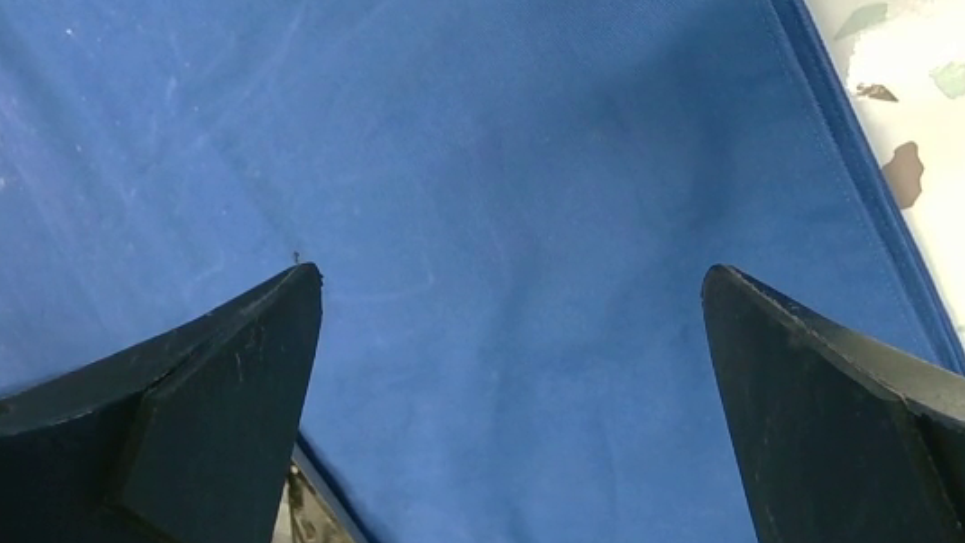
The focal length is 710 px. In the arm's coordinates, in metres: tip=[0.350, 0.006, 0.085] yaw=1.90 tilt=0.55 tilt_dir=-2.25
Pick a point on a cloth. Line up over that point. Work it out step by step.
Cloth: at (468, 78)
Spot straight below the gripper: (590, 158)
Offset right in the picture: about -0.039 m
Offset up in the picture: about 0.023 m
Picture right, in the arm's axes = (cos(yaw), sin(yaw)) = (cos(1.90), sin(1.90)) = (-0.323, 0.946)
Picture up, in the arm's axes = (-sin(yaw), cos(yaw)) = (-0.946, -0.323)
Move = offset right * picture right + offset up * picture up = -0.039 * (-0.323, 0.946) + 0.023 * (-0.946, -0.323) = (-0.009, -0.044) m
Goal = tip + move = (0.350, 0.006) + (-0.009, -0.044) = (0.341, -0.038) m
Distance to move = sqrt((-0.009)^2 + (-0.044)^2) = 0.045 m
Lined up already (within 0.02 m)? 0.045 >= 0.02, so no
